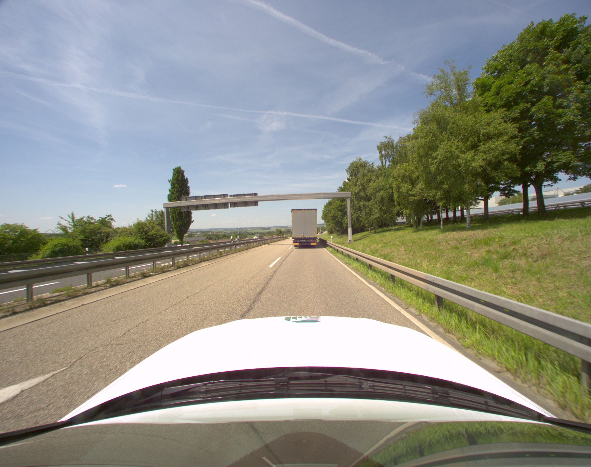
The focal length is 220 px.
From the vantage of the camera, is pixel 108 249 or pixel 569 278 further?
pixel 108 249

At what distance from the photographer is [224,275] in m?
8.40

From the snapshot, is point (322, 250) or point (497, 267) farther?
point (322, 250)

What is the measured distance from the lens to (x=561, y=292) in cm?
504

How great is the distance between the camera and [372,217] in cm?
2979

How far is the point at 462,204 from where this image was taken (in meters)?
13.8

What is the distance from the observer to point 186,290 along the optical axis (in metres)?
6.18

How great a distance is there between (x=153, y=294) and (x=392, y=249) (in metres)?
13.8

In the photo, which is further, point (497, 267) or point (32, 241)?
point (32, 241)

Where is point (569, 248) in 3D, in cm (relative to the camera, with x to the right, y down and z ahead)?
(811, 49, 664)

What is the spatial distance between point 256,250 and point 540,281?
18819mm

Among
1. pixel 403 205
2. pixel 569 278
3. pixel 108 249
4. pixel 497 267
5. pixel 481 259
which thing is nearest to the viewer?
pixel 569 278

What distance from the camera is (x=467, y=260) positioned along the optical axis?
8740 mm

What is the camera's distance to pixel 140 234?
85.6ft

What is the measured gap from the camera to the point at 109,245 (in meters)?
22.3

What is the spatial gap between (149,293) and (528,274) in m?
10.8

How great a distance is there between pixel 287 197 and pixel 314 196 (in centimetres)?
348

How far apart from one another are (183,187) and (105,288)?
1278 inches

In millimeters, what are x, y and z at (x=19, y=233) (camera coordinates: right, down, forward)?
(-25995, 112, 20499)

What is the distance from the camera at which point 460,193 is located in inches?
521

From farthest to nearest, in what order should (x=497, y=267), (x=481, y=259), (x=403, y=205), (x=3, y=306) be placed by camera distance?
1. (x=403, y=205)
2. (x=481, y=259)
3. (x=497, y=267)
4. (x=3, y=306)

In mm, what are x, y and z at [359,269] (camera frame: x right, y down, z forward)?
(2291, 1435, 8528)

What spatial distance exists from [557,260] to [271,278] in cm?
855
